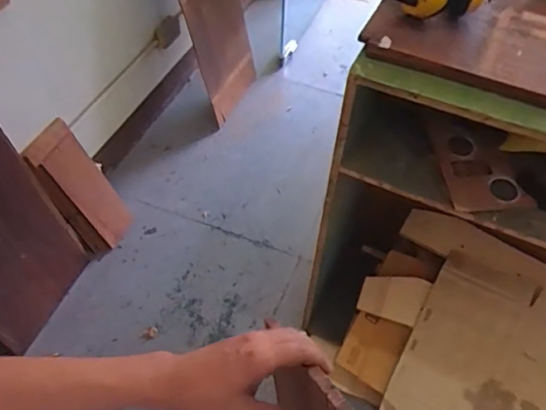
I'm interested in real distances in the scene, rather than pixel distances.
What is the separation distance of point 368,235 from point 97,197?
3.084 ft

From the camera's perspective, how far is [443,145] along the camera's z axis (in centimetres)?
100.4

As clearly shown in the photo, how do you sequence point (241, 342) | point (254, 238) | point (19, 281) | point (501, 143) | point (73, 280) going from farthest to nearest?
point (254, 238), point (73, 280), point (19, 281), point (501, 143), point (241, 342)

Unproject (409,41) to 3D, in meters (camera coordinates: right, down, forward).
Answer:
(0.231, -0.278, 0.855)

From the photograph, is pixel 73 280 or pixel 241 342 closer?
pixel 241 342

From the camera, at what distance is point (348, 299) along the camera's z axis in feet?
5.323

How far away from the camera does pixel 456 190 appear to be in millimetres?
959

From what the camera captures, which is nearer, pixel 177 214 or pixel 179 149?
pixel 177 214

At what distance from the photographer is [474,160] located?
99.2cm

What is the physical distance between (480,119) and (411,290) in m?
0.802

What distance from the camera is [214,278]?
1.759 m

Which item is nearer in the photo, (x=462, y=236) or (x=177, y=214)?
(x=462, y=236)

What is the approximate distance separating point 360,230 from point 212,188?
713mm

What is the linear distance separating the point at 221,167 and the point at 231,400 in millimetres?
1719

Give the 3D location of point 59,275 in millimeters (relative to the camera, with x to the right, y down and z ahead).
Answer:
(-697, 232, 1648)

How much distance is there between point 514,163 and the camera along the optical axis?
0.962 m

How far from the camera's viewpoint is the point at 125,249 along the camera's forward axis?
71.64 inches

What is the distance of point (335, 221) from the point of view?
1.585 metres

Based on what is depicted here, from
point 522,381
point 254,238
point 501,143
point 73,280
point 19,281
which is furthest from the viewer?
point 254,238

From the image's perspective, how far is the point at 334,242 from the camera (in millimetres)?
1612

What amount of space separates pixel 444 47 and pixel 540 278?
94.3cm

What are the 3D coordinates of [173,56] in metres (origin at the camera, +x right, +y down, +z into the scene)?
(-0.440, -0.656, 2.222)

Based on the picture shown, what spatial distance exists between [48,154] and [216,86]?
0.790 m
